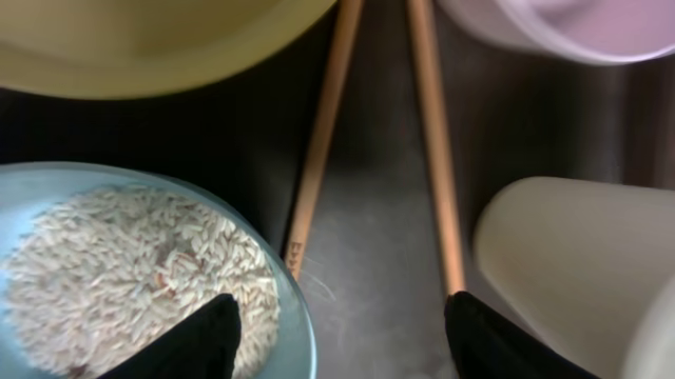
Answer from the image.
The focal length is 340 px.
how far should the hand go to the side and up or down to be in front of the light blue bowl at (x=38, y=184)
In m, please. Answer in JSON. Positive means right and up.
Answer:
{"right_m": -0.092, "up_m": 0.028}
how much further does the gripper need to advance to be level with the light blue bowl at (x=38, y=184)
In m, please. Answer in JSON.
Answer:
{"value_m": 0.023}
